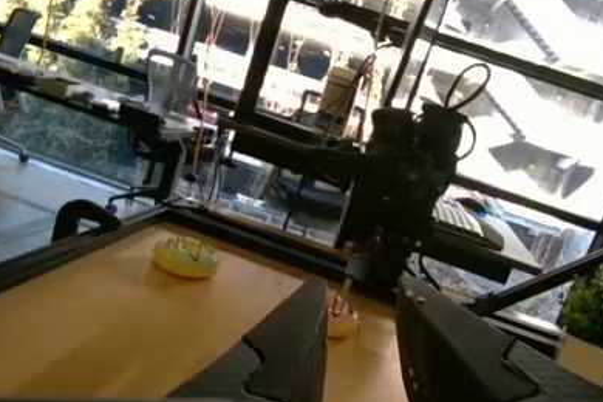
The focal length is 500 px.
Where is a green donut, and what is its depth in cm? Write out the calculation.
Position in the image: (186, 257)
Edges: (153, 251), (218, 262)
Span in pixels = sqrt((218 - 153)^2 + (262 - 251)^2) = 66 px
True span ≈ 8.3 cm
Distance from the camera = focal length * true span / span in pixels = 500 * 8.3 / 66 = 62.9 cm
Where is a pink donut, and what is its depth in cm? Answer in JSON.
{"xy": [342, 322], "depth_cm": 63.2}
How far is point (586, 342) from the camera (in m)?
0.665
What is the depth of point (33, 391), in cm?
36.0
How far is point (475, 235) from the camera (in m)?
1.118
